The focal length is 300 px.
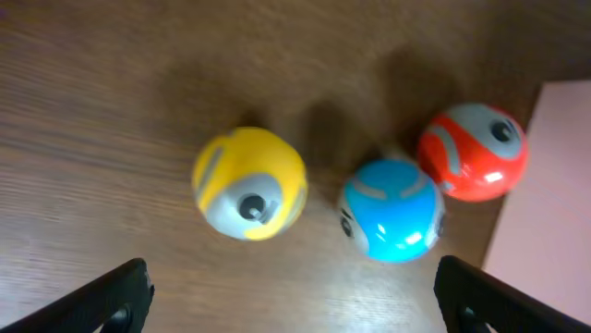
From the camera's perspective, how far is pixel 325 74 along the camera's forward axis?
0.614 ft

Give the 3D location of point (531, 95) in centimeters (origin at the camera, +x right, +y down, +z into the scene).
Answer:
(17.7, -5.4, 22.4)

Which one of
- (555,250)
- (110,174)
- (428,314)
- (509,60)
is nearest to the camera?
(110,174)

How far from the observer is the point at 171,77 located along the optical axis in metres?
0.168

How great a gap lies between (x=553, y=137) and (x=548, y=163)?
0.060 feet

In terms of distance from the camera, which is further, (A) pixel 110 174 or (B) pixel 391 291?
(B) pixel 391 291

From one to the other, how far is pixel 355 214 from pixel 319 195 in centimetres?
4.4

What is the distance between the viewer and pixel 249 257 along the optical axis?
199 mm

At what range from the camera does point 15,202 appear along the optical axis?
0.533 ft

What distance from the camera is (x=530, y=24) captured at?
8.38 inches

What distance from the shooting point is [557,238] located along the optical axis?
0.194 metres

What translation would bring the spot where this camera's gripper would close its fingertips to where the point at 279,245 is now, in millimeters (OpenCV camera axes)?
(-11, 19, 107)

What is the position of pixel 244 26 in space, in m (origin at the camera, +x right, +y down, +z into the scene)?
(-0.030, -0.081, 0.172)

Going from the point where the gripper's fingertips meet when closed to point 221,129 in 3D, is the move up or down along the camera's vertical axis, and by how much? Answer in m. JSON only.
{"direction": "up", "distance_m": 0.056}

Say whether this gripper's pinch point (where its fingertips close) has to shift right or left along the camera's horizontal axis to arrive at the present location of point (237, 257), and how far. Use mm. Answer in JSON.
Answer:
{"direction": "left", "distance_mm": 38}

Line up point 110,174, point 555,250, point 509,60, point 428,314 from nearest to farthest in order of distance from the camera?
point 110,174
point 555,250
point 509,60
point 428,314

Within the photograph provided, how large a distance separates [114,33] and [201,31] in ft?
0.147

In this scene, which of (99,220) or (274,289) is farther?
(274,289)

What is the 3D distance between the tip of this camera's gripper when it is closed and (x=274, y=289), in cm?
12.4

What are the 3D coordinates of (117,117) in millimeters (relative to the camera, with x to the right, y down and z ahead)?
(-100, -28, 166)

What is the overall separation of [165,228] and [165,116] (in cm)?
6.8

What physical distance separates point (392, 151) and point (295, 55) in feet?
0.301

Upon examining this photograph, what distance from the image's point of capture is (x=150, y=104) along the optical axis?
0.168 meters

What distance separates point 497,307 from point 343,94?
0.485 feet

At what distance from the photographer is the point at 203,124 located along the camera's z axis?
17.7 centimetres

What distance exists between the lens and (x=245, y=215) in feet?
0.438

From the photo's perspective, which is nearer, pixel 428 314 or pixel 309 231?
pixel 309 231
